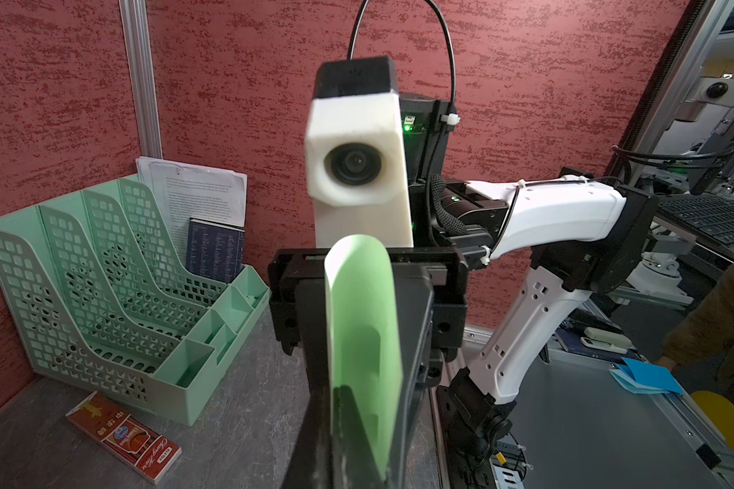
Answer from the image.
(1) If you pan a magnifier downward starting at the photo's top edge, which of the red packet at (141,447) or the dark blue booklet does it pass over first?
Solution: the dark blue booklet
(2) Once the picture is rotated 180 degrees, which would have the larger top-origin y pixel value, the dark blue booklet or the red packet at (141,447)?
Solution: the dark blue booklet
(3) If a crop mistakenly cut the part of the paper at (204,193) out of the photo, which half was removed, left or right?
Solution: left
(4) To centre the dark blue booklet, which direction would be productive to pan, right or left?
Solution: left
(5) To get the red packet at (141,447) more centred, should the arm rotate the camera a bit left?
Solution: yes
